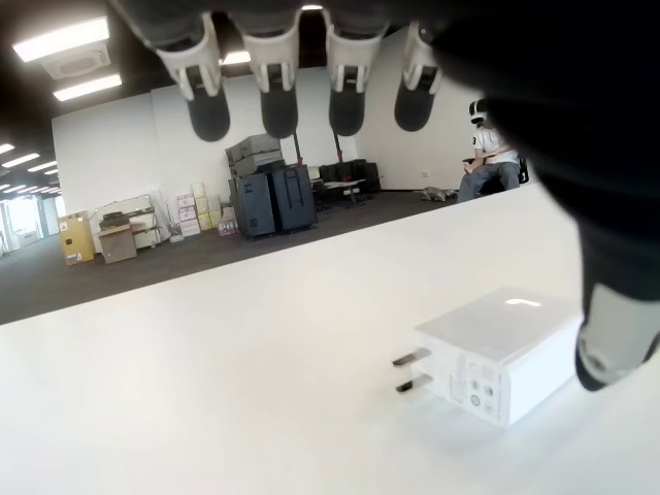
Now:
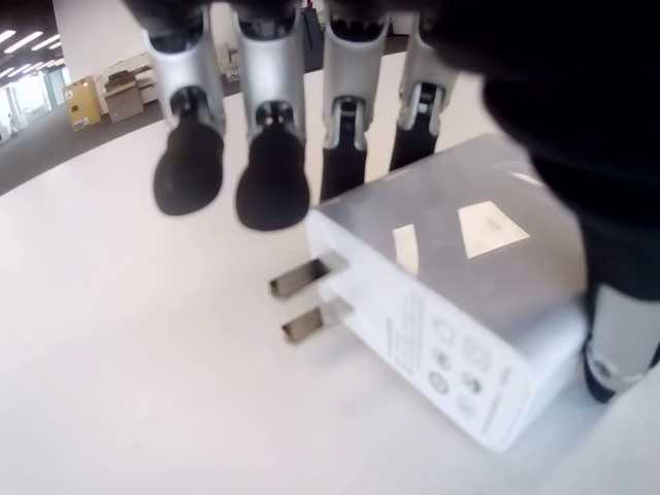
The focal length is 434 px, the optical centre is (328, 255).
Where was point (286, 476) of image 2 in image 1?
out of view
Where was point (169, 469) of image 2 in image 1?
out of view
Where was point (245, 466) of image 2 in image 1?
out of view
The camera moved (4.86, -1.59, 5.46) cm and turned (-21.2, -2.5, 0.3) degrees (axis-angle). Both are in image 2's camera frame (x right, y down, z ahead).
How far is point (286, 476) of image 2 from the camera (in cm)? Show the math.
In image 1: out of view, so can't triangulate
Depth by eye ≈ 7.7 cm
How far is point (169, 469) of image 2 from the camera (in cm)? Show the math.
In image 1: out of view, so can't triangulate
Depth by eye ≈ 8.1 cm
